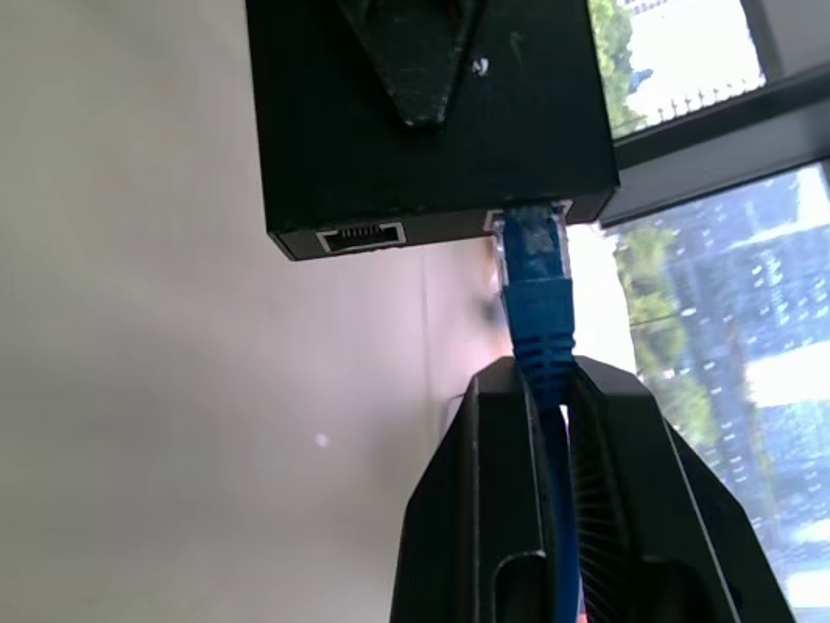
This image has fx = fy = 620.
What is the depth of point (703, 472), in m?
0.071
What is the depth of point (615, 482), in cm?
6.5
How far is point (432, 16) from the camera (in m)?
0.088
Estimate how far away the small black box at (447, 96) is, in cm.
9.3
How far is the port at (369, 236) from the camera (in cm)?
10.2
